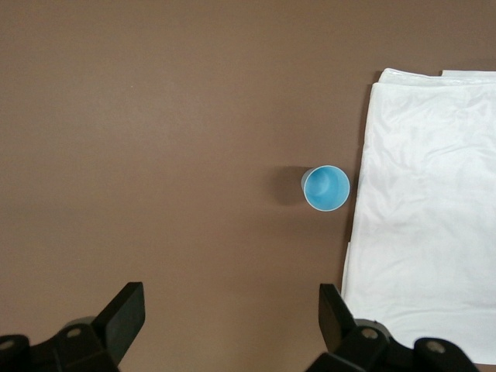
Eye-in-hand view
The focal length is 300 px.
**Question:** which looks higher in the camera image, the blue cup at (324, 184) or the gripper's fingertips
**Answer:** The blue cup at (324, 184) is higher in the camera image.

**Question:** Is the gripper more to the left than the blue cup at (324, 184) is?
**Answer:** yes

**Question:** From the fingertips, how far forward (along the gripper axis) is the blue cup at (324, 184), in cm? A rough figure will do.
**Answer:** Looks like 42 cm.

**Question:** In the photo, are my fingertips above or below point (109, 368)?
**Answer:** In the photo, the fingertips are above point (109, 368).

